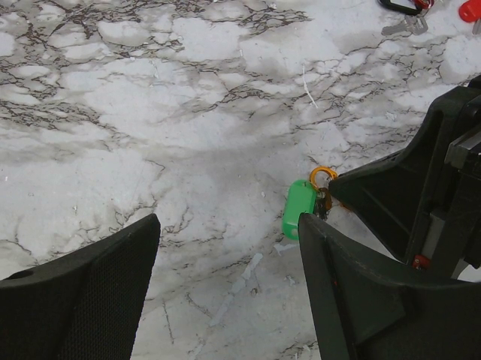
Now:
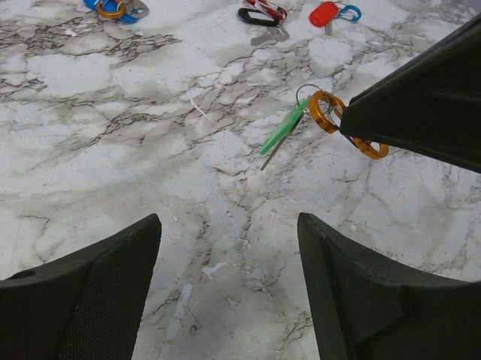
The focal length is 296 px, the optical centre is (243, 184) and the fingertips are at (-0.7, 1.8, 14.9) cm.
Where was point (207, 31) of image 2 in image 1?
[339, 11]
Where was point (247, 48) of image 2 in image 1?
[376, 37]
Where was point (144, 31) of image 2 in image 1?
[278, 4]
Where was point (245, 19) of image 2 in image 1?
[383, 3]
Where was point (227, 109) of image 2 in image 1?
[336, 101]
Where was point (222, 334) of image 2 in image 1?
[276, 303]
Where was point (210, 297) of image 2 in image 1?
[275, 270]
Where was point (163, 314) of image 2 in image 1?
[233, 271]
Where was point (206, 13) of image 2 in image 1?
out of view
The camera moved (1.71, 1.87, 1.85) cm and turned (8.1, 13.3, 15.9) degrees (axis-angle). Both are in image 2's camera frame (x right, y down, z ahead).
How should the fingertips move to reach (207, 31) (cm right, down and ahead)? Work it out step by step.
In image 1: (339, 11)
Lens distortion: small
Without the rotation = (339, 11) rotated by (-8.1, -13.3, -15.9) degrees = (224, 58)
Disparity in y = 58 - 31 = 27 px
Pixels from centre = 58 - 184 = -126 px
Depth = (focal length × move down - pixels from centre × move ahead) / disparity = (296 × 1.87 - (-126) × 1.85) / 27 = (553.52 - (-233.1)) / 27 = 786.62 / 27 = 29.1 cm
Right of the camera ≈ -3.6 cm
Down from the camera ≈ -15.2 cm
From the fingertips = (right, down, depth) - fingertips = (-3.6, -15.2, 29.1) - (-0.7, 1.8, 14.9) = (-2.9, -17.0, 14.2) cm
Between the fingers? no
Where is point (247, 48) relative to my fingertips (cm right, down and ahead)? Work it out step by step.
In image 1: (376, 37)
Lens distortion: small
Without the rotation = (376, 37) rotated by (-8.1, -13.3, -15.9) degrees = (262, 74)
Disparity in y = 74 - 48 = 26 px
Pixels from centre = 74 - 184 = -110 px
Depth = (focal length × move down - pixels from centre × move ahead) / disparity = (296 × 1.87 - (-110) × 1.85) / 26 = (553.52 - (-203.5)) / 26 = 757.02 / 26 = 29.1 cm
Right of the camera = (x - centre x) × depth / focal length = (247 - 243) × 29.1 / 296 = 0.4 cm
Down from the camera = (y - centre y) × depth / focal length = (48 - 184) × 29.1 / 296 = -13.4 cm
From the fingertips = (right, down, depth) - fingertips = (0.4, -13.4, 29.1) - (-0.7, 1.8, 14.9) = (1.1, -15.2, 14.2) cm
Between the fingers? no
